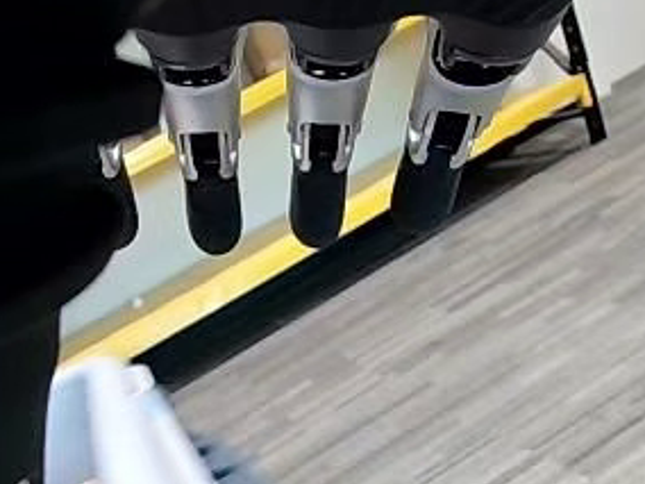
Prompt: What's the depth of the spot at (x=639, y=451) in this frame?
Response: 756 mm

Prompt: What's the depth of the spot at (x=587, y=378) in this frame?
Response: 913 mm

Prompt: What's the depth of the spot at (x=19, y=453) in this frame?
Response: 62 mm

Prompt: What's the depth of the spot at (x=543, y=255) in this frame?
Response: 1316 mm

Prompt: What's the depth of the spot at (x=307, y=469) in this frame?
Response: 989 mm

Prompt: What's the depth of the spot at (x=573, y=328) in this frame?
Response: 1036 mm

